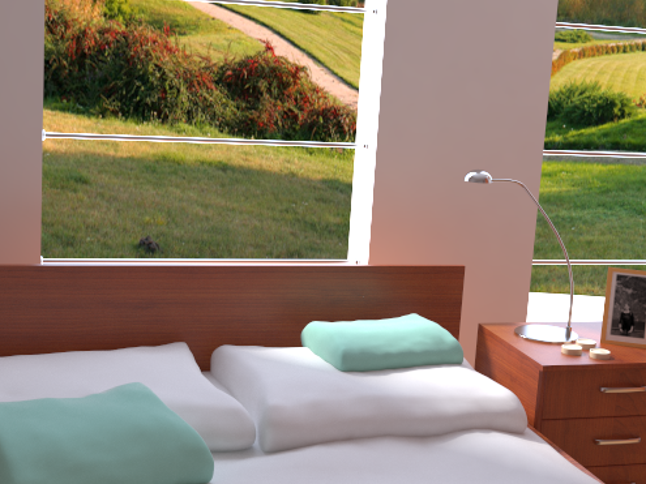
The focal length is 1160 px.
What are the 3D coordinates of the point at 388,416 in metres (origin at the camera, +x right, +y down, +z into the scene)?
(0.14, 0.37, 2.46)

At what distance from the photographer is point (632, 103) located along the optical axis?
17.5 feet

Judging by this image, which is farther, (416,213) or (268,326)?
(416,213)

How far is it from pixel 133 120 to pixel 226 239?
68 cm

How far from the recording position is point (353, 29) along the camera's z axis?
5220mm

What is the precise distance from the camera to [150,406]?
7.34 ft

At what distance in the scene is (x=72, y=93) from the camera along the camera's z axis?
196 inches

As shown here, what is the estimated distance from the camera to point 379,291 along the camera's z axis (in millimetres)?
3015

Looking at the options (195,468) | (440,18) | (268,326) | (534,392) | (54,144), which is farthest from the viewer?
(54,144)

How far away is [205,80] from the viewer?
5132mm

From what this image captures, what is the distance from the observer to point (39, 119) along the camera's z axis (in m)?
2.94

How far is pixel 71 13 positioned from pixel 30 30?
6.85 ft

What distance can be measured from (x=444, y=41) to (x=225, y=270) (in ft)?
2.97

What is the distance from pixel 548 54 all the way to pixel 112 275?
139 cm

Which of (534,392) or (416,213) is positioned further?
(416,213)

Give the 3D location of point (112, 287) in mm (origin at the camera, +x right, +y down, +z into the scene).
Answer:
(-509, 111, 2821)

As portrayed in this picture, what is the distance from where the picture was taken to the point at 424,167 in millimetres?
3251

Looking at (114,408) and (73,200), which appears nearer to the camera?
(114,408)

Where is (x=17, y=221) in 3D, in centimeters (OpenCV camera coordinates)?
(-78, -5, 298)

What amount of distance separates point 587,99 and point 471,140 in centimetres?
225

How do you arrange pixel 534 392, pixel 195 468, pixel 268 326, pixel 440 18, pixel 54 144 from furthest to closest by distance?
pixel 54 144, pixel 440 18, pixel 268 326, pixel 534 392, pixel 195 468

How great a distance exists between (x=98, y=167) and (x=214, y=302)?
7.66 feet

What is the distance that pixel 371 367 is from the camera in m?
2.64
